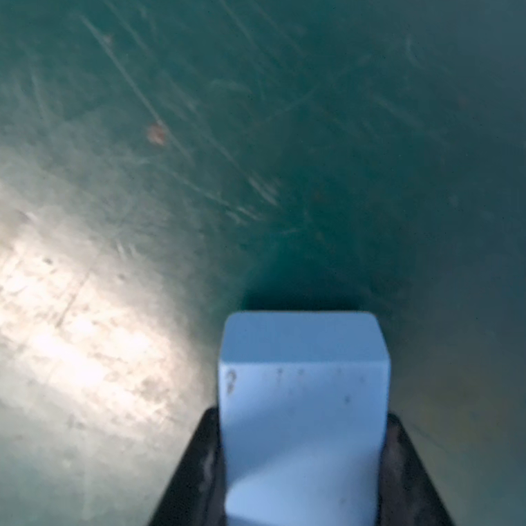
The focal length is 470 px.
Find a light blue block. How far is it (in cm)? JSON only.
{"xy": [305, 367], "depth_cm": 7.7}
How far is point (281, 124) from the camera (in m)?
0.087
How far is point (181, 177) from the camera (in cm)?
8.9
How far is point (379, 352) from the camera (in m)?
0.079
